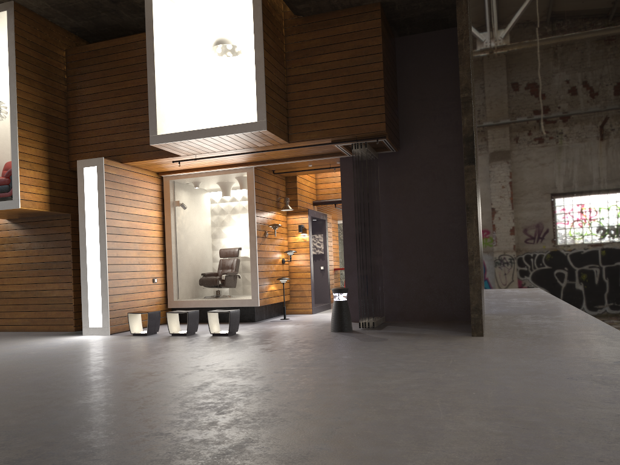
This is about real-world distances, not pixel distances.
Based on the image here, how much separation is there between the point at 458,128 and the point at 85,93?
686 cm

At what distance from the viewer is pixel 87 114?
32.8 feet

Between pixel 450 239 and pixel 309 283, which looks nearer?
pixel 450 239

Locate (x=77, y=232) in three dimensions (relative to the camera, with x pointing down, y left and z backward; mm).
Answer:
(-508, 4447, -10270)

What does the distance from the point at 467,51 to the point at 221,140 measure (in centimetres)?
378

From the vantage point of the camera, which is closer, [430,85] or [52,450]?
[52,450]

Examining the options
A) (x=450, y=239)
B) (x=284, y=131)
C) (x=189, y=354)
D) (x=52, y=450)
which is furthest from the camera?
(x=450, y=239)

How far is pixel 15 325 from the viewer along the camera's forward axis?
10.6m

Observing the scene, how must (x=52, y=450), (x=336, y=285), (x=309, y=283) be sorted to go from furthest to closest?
(x=336, y=285) > (x=309, y=283) > (x=52, y=450)

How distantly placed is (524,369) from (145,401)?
11.0 feet

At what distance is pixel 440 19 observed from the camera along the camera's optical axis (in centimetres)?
896

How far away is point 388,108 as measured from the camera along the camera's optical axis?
8.56 meters

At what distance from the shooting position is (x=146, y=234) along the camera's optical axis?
10386mm

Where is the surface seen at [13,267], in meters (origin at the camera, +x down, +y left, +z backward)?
(0.16, 5.83, -10.55)

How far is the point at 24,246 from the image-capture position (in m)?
10.5

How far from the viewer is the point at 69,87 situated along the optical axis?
10129 mm

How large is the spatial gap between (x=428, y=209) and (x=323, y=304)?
14.0 feet

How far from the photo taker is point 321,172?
37.8 feet

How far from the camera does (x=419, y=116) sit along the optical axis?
31.1ft

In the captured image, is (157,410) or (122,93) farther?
(122,93)

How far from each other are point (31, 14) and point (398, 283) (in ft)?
26.3

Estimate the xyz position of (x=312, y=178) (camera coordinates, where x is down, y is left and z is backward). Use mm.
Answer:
(-1944, -66, -12964)

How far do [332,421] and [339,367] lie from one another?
1.88 m
